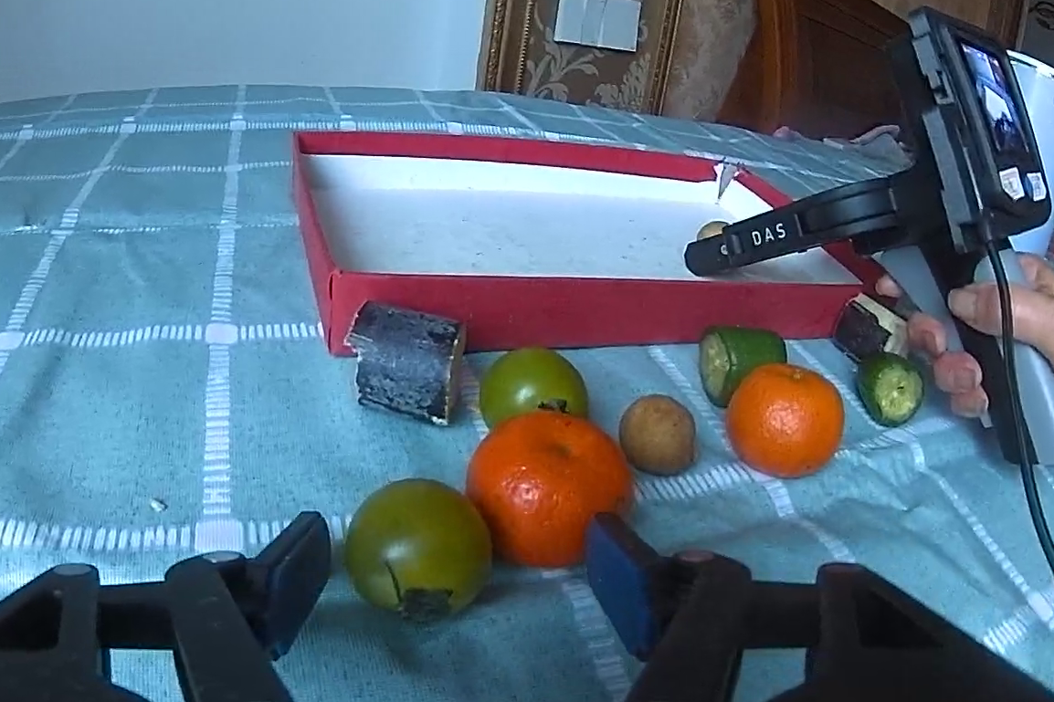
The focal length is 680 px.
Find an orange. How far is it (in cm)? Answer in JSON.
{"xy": [786, 413], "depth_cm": 20.8}
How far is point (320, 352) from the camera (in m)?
0.25
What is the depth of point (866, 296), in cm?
30.5
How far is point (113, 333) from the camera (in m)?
0.25
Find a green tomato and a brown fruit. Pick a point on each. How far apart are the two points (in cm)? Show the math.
Green tomato: pixel (532, 377), depth ≈ 20.6 cm
Brown fruit: pixel (659, 434), depth ≈ 20.7 cm
Gap in the image plane ≈ 4.5 cm
Depth gap = 20.7 − 20.6 = 0.1 cm
Total distance = √(gap in the image plane² + depth gap²) = √(4.5² + 0.1²) = 4.5 cm
